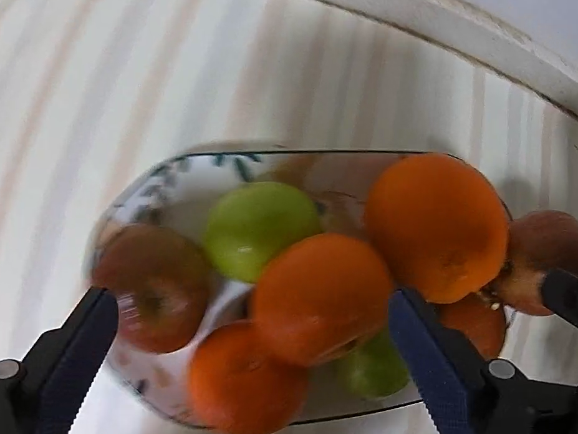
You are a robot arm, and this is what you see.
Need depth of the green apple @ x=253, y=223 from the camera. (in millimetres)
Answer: About 175 millimetres
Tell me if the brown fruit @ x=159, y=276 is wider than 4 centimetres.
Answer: Yes
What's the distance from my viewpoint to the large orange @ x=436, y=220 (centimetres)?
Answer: About 16.3 centimetres
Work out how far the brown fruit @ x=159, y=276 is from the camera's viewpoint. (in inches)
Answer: About 6.3 inches
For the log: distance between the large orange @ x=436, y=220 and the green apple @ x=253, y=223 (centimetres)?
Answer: About 8.6 centimetres
